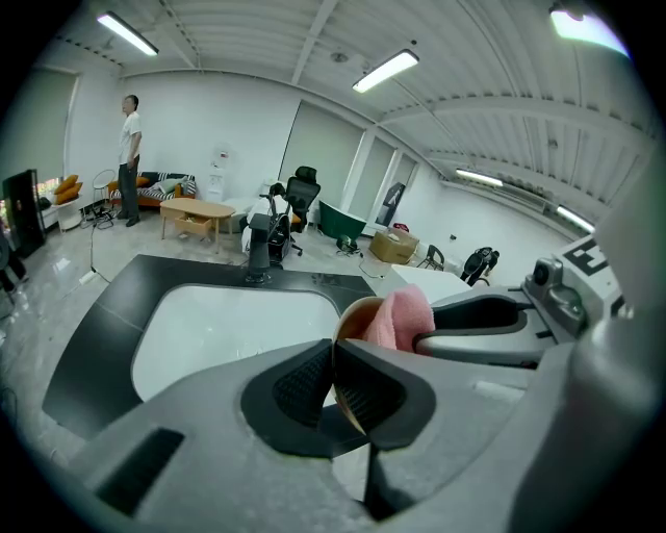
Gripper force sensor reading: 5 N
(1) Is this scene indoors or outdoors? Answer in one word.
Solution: Indoors
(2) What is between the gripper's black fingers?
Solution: The edge of a tan, curved object
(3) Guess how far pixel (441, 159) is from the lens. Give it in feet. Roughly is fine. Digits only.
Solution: 10
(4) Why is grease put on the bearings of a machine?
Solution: Grease reduces friction and wear between the moving parts.
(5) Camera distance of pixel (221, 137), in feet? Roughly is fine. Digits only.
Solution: 6
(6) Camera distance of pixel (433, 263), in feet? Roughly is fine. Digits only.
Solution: 10
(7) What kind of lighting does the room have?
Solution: Bright ceiling strip lights
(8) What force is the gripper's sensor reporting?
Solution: The gripper's force sensor is reporting 5 N.
